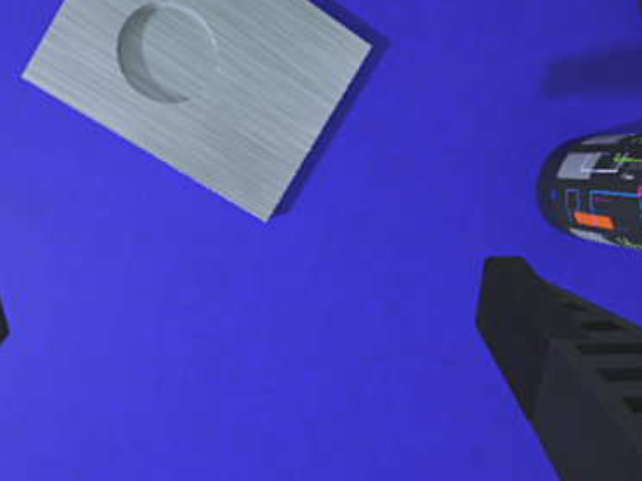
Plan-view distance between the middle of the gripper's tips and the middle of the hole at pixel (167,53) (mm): 82
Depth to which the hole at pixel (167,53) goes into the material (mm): 11
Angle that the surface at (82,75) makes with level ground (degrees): 0
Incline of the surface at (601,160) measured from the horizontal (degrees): 90
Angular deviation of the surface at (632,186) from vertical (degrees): 0
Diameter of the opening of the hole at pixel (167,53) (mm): 48
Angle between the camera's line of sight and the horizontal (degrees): 76
